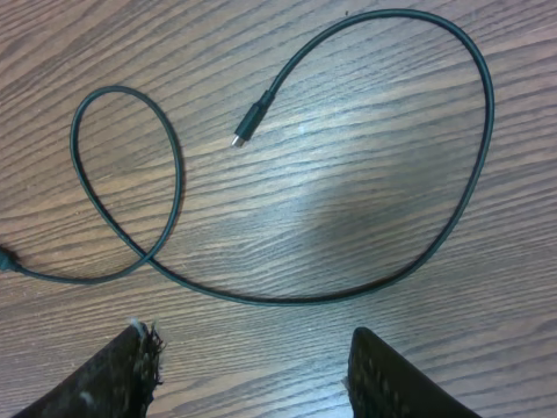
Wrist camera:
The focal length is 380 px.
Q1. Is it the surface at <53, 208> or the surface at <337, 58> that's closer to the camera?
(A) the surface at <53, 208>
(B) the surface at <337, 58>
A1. B

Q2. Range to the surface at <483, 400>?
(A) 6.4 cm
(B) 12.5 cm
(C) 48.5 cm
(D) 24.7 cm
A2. D

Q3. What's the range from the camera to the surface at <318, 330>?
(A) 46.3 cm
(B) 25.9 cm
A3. B

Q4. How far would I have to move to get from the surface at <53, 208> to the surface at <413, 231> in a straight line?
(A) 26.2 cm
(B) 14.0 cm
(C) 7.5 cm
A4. A

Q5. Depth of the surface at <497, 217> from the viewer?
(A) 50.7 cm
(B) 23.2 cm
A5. B

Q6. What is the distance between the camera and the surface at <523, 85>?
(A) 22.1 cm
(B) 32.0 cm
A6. A

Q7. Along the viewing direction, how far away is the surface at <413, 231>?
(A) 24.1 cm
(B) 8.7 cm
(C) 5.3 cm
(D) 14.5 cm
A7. A

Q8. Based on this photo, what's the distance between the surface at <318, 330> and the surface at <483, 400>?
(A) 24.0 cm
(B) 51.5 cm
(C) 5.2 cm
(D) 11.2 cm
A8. D

